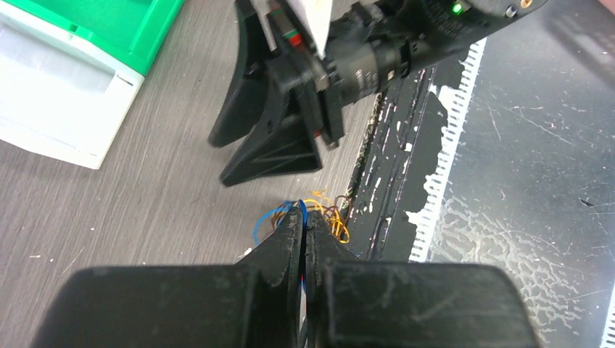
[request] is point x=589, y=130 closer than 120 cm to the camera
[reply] Yes.
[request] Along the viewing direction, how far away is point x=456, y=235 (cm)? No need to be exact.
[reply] Close to 46 cm.
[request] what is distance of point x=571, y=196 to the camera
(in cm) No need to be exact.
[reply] It's 50 cm away.
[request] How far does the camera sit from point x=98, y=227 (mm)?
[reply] The camera is 377 mm from point x=98, y=227.
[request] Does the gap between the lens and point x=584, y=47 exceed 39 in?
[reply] No.
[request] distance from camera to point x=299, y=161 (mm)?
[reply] The camera is 246 mm from point x=299, y=161.
